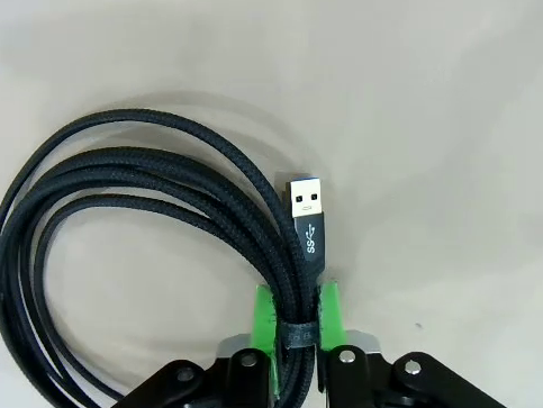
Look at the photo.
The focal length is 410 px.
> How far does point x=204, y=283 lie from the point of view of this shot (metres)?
0.160 meters or so.
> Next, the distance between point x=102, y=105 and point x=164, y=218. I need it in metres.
Best guess: 0.048 meters.
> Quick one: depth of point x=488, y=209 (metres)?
Looks like 0.147 meters.
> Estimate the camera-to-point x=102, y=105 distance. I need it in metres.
The depth is 0.136 meters.
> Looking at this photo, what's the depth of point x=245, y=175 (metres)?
It's 0.132 meters away.
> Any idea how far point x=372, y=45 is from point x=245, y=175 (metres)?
~0.061 meters
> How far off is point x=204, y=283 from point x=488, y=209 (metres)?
Close to 0.118 meters.
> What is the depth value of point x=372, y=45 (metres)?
Estimated at 0.128 meters.
